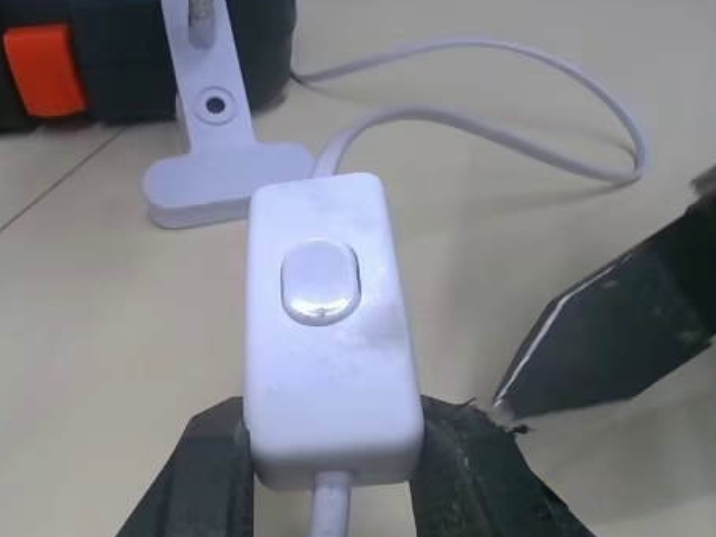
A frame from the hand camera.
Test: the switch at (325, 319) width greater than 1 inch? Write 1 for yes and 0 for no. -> 0
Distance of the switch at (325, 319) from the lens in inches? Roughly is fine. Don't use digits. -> Three inches
